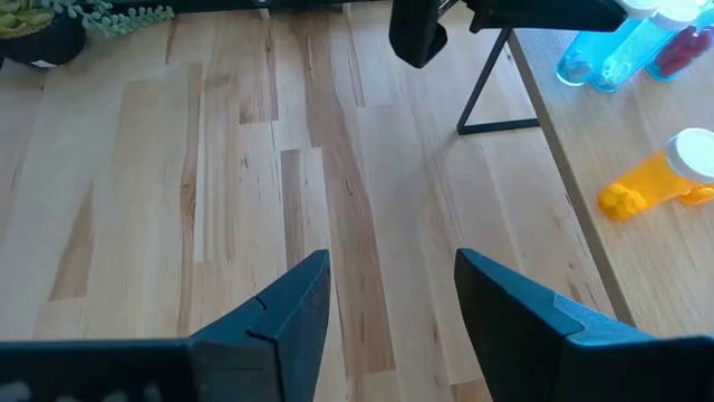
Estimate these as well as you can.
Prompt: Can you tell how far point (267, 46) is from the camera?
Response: about 44.4 centimeters

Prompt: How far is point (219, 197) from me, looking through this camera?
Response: about 36.5 centimeters

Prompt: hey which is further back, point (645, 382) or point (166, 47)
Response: point (166, 47)

